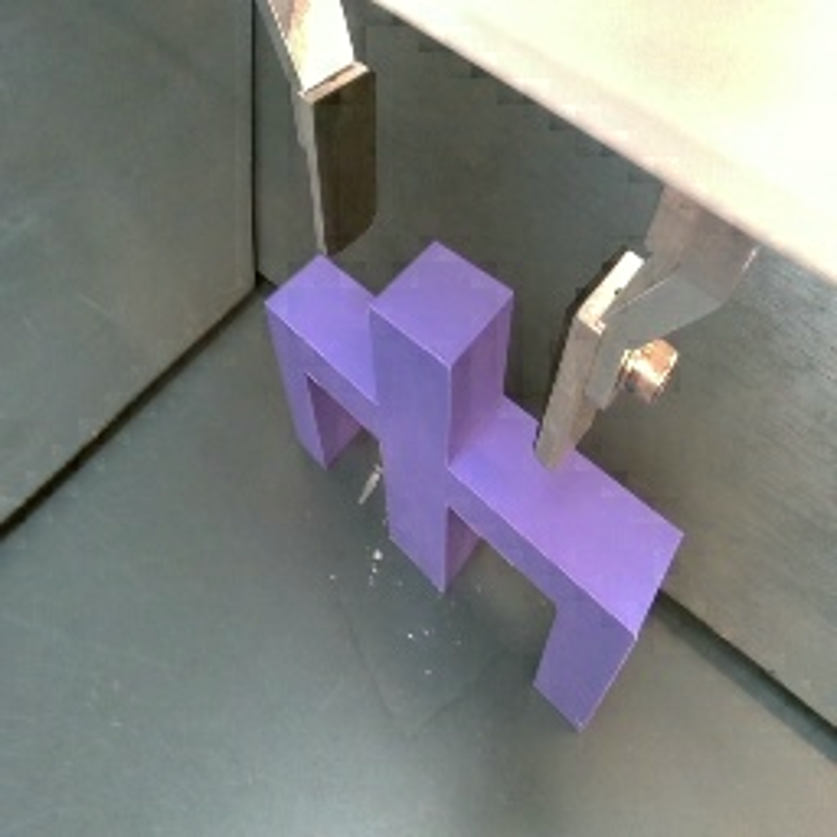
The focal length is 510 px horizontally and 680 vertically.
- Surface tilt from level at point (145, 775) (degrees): 0
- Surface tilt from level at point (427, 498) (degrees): 90
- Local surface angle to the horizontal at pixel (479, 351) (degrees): 89
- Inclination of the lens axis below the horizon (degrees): 50
